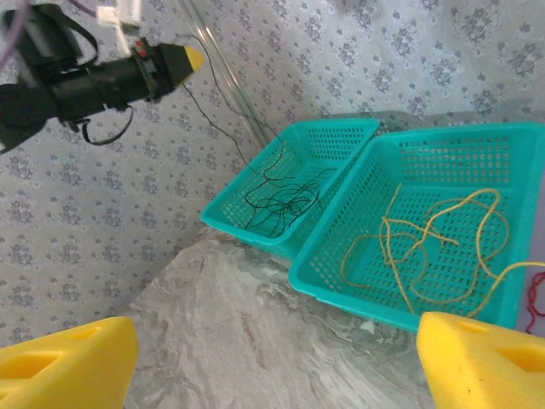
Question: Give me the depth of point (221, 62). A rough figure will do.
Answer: About 35 in.

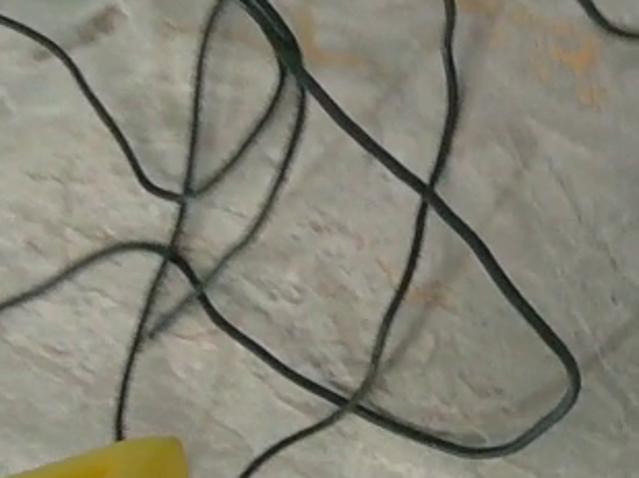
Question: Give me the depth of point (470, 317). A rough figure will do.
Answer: About 5 in.

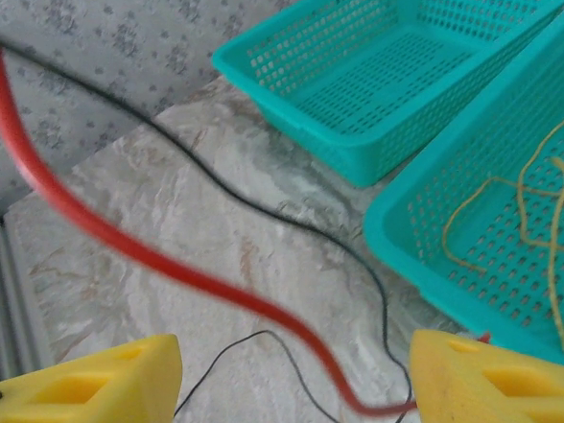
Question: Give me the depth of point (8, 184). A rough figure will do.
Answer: About 23 in.

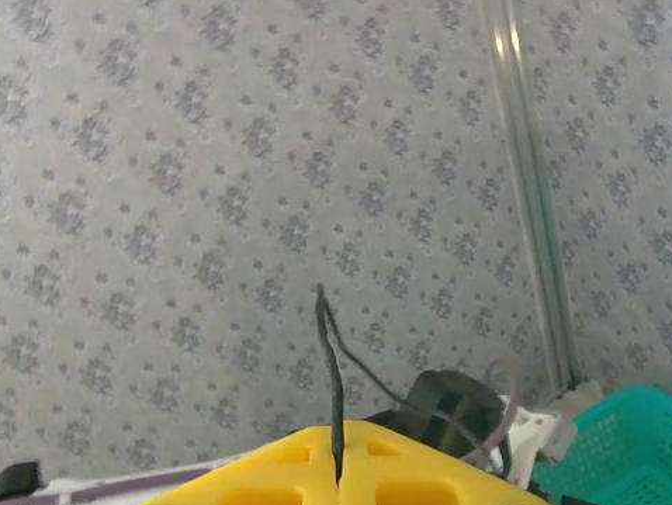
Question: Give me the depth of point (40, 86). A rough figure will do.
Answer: About 22 in.

